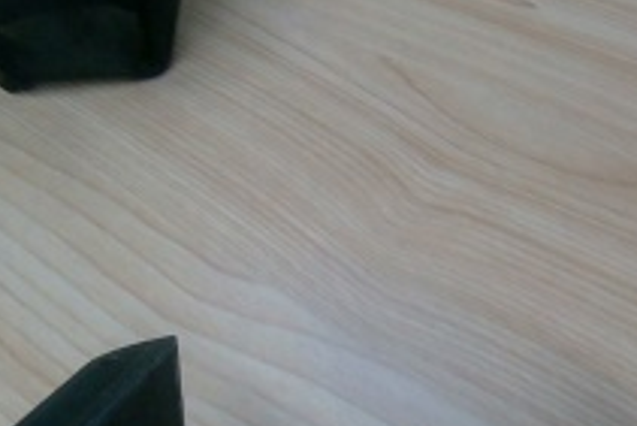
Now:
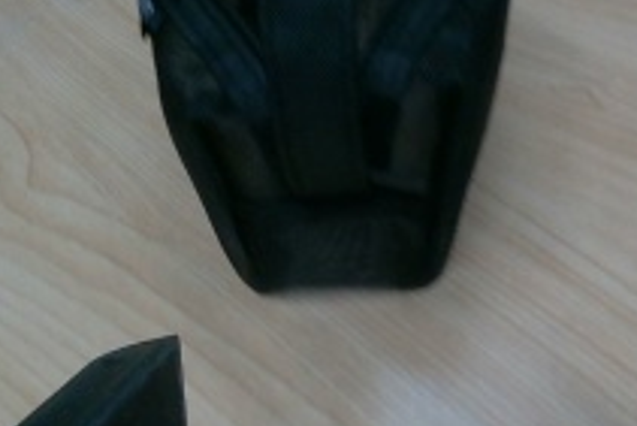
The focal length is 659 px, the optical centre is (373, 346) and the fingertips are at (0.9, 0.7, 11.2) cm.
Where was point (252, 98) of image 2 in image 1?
out of view
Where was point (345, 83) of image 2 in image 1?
out of view
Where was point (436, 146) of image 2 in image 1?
out of view
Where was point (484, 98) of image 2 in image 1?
out of view
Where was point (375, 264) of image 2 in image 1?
[105, 57]
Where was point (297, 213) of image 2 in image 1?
[16, 1]
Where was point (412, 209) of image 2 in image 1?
out of view
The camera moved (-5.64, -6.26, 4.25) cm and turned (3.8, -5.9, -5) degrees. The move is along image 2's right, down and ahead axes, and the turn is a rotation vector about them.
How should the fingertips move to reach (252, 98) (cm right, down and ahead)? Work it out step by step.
Match in image 1: out of view, so can't triangulate
Depth: about 14.3 cm
Right of the camera = (x - centre x) * depth / focal length = (252 - 373) * 14.3 / 659 = -2.6 cm
Down from the camera = (y - centre y) * depth / focal length = (98 - 346) * 14.3 / 659 = -5.4 cm
From the fingertips = (right, down, depth) - fingertips = (-2.6, -5.4, 14.3) - (0.9, 0.7, 11.2) = (-3.5, -6.1, 3.1) cm
Would the fingertips close on that exact spot? no
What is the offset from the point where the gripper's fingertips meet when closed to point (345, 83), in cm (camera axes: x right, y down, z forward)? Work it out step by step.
Match in image 1: out of view, so can't triangulate
Depth: about 13.0 cm
Right of the camera = (x - centre x) * depth / focal length = (345 - 373) * 13.0 / 659 = -0.6 cm
Down from the camera = (y - centre y) * depth / focal length = (83 - 346) * 13.0 / 659 = -5.2 cm
From the fingertips = (right, down, depth) - fingertips = (-0.6, -5.2, 13.0) - (0.9, 0.7, 11.2) = (-1.5, -5.9, 1.8) cm
Would the fingertips close on that exact spot? no
